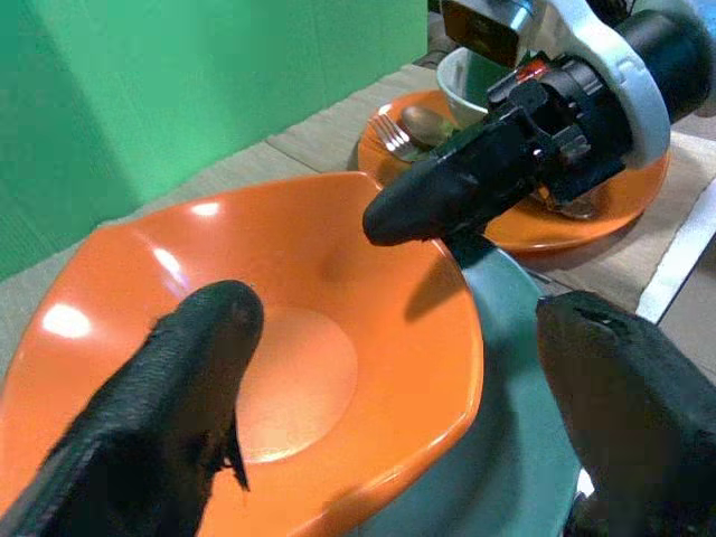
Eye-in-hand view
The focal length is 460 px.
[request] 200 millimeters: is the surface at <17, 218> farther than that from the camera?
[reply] yes
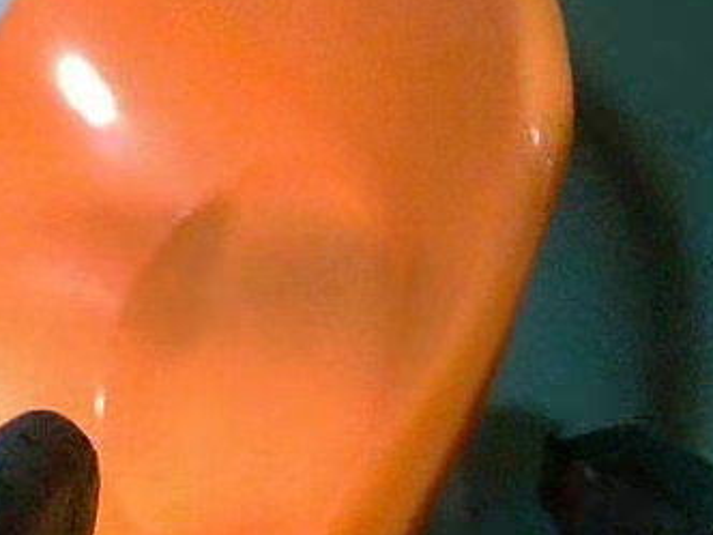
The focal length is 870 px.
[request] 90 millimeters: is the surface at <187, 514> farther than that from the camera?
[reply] yes
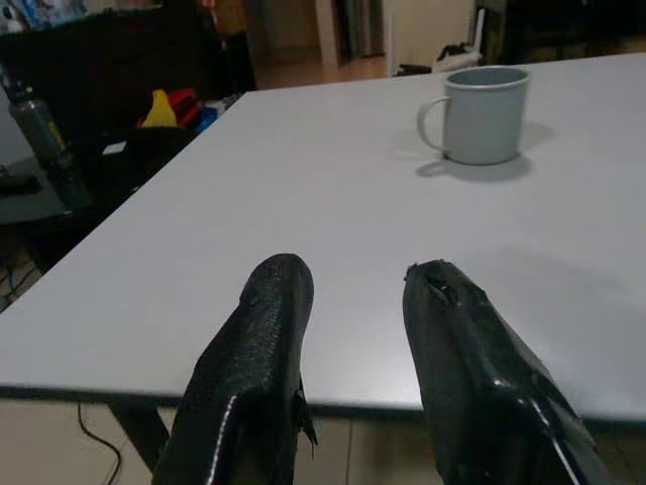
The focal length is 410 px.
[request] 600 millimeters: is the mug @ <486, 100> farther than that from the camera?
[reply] no
